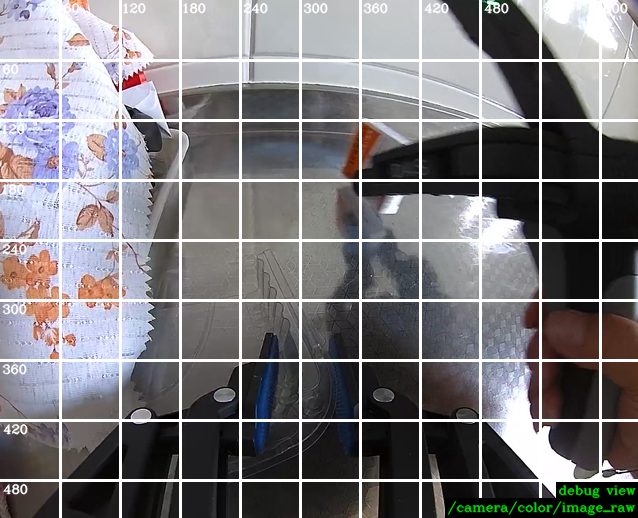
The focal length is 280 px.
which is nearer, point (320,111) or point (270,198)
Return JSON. {"result": "point (270,198)"}
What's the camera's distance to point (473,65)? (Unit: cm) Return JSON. {"result_cm": 18.4}
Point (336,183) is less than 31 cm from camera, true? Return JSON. {"result": true}
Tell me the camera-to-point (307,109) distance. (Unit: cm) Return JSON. {"result_cm": 21.3}
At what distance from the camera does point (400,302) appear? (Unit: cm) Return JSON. {"result_cm": 15.4}
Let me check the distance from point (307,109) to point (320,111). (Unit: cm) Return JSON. {"result_cm": 1.1}
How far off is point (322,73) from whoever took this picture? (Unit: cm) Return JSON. {"result_cm": 19.2}
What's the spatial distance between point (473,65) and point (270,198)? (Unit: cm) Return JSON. {"result_cm": 23.1}
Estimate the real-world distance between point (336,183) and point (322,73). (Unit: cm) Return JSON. {"result_cm": 9.8}
